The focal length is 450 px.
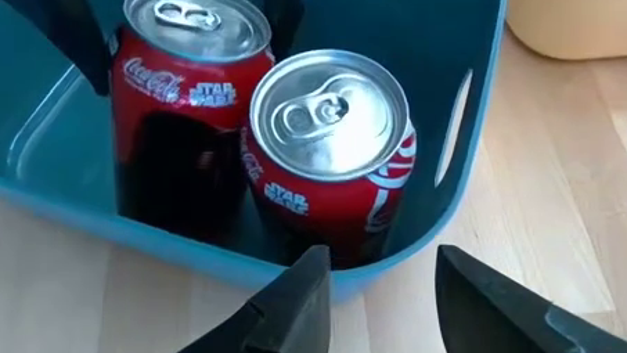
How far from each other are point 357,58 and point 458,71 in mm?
106

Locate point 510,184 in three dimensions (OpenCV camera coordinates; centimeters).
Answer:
(12.5, 0.5, 27.5)

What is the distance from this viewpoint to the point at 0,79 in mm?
275

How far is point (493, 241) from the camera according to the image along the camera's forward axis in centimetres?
25.8

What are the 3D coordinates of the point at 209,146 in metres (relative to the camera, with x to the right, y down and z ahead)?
(-0.040, -0.012, 0.179)

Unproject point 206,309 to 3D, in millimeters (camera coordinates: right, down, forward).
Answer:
(-57, 72, 245)

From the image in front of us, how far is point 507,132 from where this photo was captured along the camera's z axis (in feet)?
0.962

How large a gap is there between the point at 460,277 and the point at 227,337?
0.049 meters

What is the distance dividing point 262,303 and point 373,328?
182 millimetres

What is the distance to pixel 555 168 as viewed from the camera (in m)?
0.279

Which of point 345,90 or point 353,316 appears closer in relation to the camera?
point 345,90

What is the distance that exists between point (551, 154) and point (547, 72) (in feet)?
0.234

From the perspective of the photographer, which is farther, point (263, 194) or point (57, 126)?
point (57, 126)

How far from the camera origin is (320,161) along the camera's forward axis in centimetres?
14.8

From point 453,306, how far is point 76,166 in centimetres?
26.0

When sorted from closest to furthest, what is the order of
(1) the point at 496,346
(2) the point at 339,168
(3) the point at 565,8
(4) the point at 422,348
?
1. (1) the point at 496,346
2. (2) the point at 339,168
3. (4) the point at 422,348
4. (3) the point at 565,8

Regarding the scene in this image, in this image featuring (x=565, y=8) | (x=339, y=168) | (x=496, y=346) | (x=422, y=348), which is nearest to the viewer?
(x=496, y=346)

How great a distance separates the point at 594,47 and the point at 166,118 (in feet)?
0.972

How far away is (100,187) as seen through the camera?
0.907 ft

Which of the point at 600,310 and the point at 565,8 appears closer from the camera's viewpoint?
the point at 600,310

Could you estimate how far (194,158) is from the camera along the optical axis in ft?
0.601

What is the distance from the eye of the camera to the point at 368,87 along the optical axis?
0.520 feet

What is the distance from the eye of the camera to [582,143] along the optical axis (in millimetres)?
288
